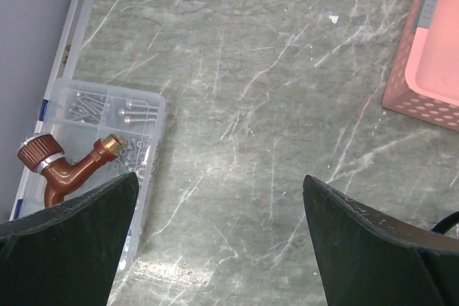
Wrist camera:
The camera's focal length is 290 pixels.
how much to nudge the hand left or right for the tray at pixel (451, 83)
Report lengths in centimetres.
27.3 cm to the right
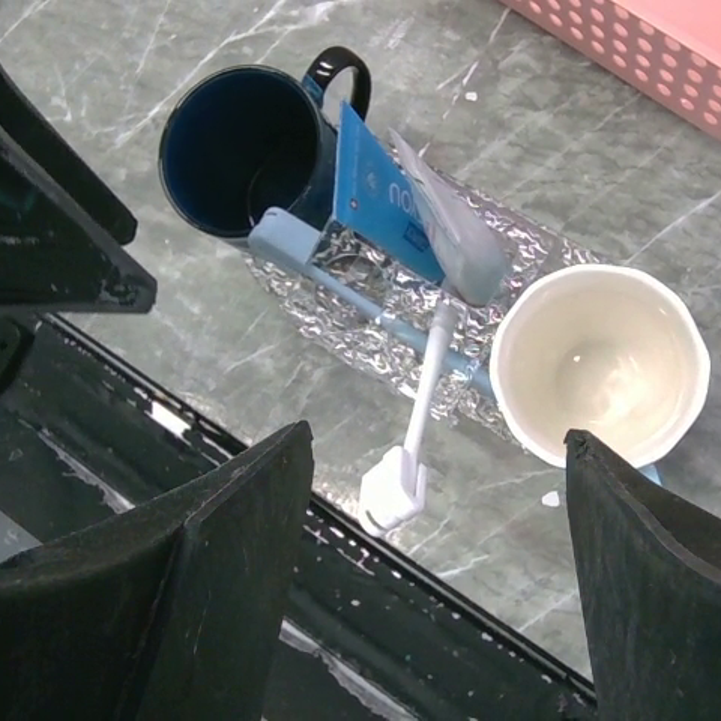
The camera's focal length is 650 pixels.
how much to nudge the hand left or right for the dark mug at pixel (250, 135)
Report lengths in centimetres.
11.6 cm to the left
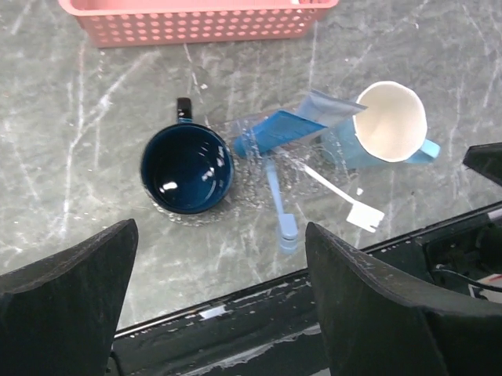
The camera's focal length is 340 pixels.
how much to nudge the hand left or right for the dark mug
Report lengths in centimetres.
5.1 cm to the left
